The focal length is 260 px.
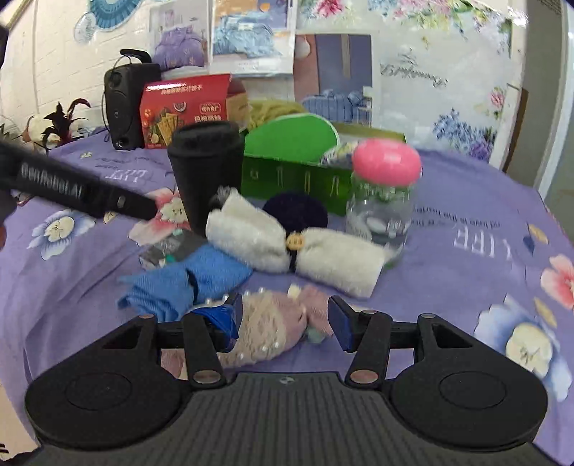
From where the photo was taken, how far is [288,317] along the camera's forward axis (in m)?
0.185

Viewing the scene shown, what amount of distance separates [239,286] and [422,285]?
0.183 metres

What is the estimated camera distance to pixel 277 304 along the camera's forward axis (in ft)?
0.627

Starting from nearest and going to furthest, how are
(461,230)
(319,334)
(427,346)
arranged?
(427,346)
(319,334)
(461,230)

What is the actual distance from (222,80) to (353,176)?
1.282 ft

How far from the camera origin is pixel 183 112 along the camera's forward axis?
500 millimetres

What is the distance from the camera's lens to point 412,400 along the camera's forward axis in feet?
0.138

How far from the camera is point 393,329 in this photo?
84mm

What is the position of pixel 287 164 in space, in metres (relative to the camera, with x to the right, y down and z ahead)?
(0.000, -0.087, 0.330)

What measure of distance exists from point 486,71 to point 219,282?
2.081 ft

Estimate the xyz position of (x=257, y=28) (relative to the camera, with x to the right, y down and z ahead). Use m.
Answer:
(-0.065, -0.453, 0.461)

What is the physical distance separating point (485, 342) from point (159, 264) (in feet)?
1.034

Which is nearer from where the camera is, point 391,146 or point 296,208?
point 391,146

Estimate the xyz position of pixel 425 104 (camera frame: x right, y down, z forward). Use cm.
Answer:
(29.2, -27.1, 46.4)

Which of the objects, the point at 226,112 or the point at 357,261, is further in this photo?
the point at 226,112

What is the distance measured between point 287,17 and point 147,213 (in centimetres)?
53.2

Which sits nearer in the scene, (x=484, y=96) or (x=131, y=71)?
(x=484, y=96)

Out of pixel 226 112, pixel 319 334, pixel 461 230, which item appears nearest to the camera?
pixel 319 334

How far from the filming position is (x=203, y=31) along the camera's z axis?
48.9 centimetres

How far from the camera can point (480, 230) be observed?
31.9cm

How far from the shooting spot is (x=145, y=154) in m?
0.514

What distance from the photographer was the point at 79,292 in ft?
0.706

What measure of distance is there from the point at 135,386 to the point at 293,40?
0.603 metres
